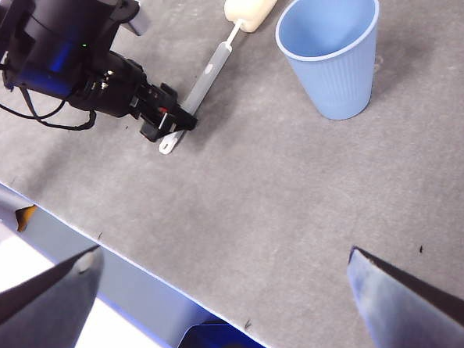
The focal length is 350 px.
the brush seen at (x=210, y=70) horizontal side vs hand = left
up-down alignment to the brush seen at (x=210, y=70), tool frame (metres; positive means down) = -0.047
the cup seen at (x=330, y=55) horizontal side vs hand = right
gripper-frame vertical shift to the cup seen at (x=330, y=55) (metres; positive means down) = -0.068
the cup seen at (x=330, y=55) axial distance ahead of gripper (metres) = 0.175
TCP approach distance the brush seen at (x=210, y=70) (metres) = 0.369
